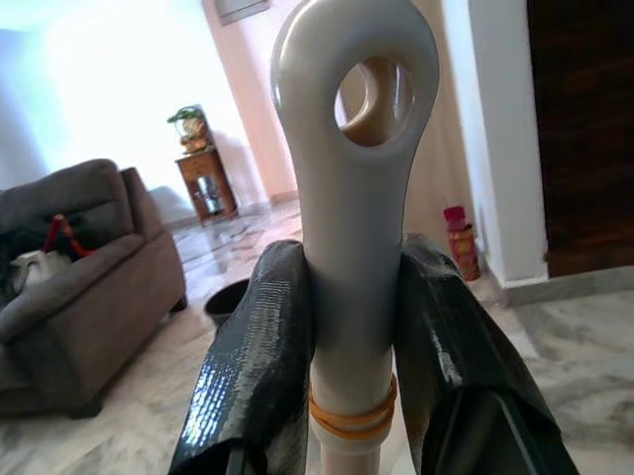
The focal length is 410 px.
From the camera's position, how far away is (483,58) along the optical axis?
1020 mm

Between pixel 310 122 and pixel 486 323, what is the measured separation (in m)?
0.044

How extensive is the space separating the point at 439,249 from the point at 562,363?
3.676ft

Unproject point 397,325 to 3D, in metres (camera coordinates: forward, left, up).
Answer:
(0.085, -0.016, -0.018)

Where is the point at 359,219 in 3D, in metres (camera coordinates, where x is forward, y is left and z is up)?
(0.074, -0.007, 0.003)

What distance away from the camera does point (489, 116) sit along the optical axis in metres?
1.067

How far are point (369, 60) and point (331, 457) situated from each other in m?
0.101

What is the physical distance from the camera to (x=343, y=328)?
86 mm

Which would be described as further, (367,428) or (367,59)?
(367,428)

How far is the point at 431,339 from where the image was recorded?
65 millimetres

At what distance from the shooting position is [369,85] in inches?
2.93

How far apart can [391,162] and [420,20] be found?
0.024 m

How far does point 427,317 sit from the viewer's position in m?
0.069

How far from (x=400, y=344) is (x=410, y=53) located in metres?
0.056

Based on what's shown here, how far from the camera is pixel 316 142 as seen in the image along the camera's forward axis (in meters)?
0.067

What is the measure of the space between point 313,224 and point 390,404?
0.177 ft

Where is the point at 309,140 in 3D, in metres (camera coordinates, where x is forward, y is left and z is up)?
(0.067, 0.002, 0.016)

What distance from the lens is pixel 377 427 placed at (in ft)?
0.345

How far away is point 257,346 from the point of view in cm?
6.0

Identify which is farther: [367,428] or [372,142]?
[367,428]
